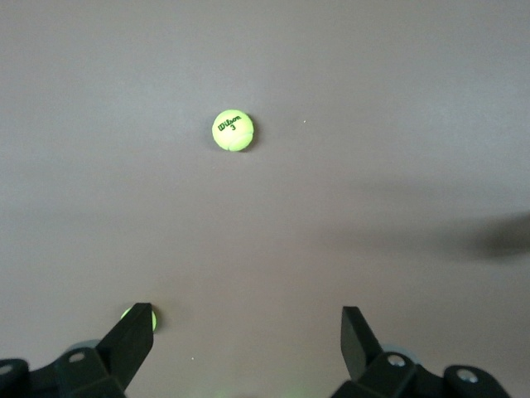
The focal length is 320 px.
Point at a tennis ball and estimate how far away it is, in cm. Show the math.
Position in the image: (233, 128)
Edges: (218, 116), (247, 145)
Size in pixels = √((247 − 218)² + (145 − 116)²) = 41 px
True size ≈ 6.7 cm
Depth = focal length × true size ÷ size in pixels = 320 × 6.7 ÷ 41 = 52.3 cm
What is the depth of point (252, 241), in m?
0.607
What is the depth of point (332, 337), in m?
0.629
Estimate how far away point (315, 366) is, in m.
0.644
